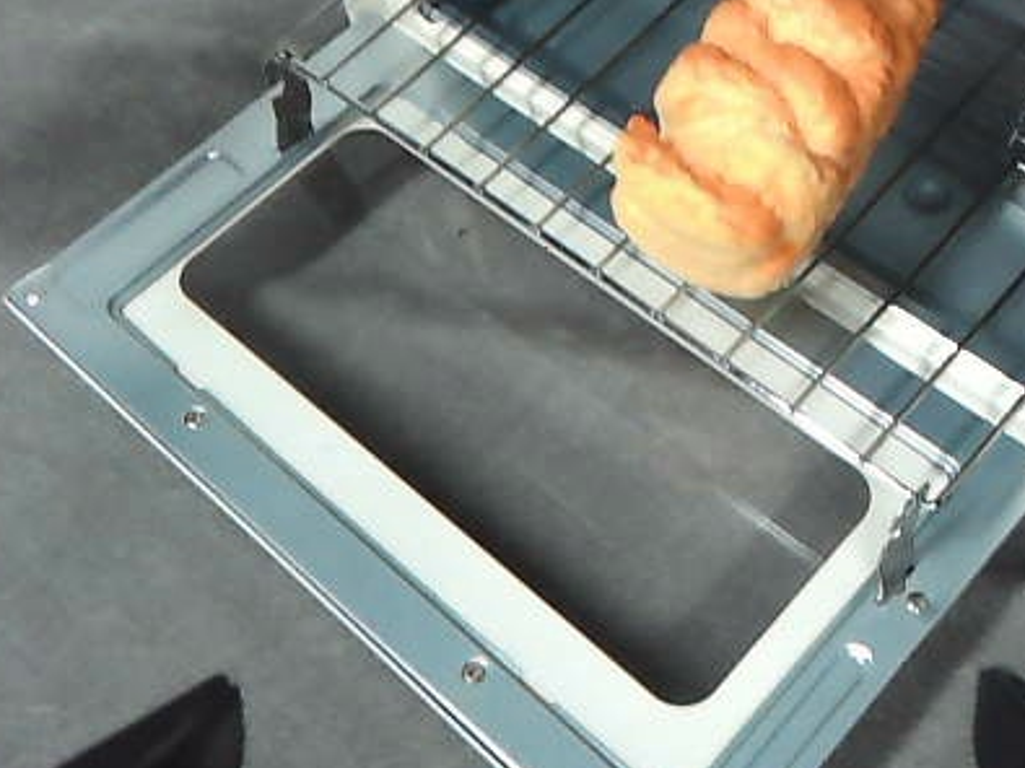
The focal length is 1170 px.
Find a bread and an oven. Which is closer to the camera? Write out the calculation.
Bread: at (779, 102), depth ≈ 30.7 cm
Oven: at (647, 522), depth ≈ 38.0 cm
Depths: 30.7 < 38.0
Closer to the camera: bread
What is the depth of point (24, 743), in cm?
35.9
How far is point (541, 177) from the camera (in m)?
0.420
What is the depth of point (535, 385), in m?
0.405
